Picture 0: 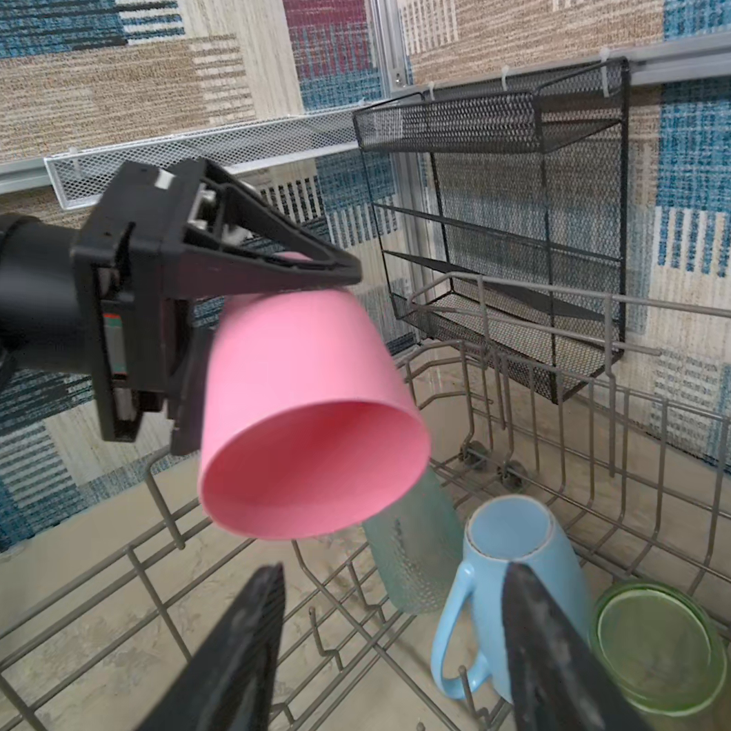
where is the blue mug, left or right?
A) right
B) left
A

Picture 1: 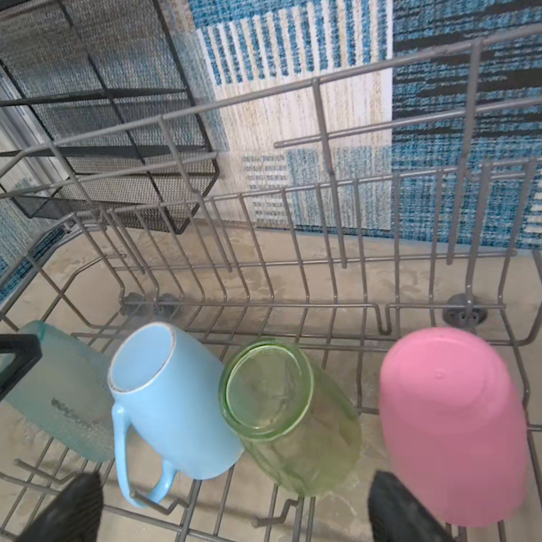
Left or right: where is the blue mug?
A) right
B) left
B

